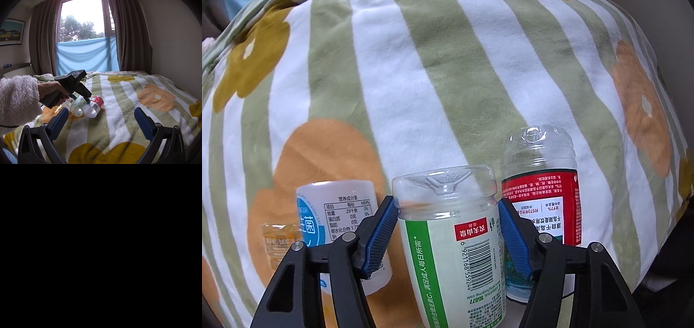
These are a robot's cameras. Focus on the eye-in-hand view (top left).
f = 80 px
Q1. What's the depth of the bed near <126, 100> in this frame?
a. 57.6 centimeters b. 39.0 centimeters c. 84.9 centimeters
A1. b

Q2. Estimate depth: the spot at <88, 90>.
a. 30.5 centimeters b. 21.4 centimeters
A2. a

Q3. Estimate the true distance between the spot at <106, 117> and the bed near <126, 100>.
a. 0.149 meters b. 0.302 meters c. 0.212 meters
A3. a

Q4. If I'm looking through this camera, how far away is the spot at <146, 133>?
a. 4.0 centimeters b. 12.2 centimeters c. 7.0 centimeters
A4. c

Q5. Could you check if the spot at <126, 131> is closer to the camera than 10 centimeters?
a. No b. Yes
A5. a

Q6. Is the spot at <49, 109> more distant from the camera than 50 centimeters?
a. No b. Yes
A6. a

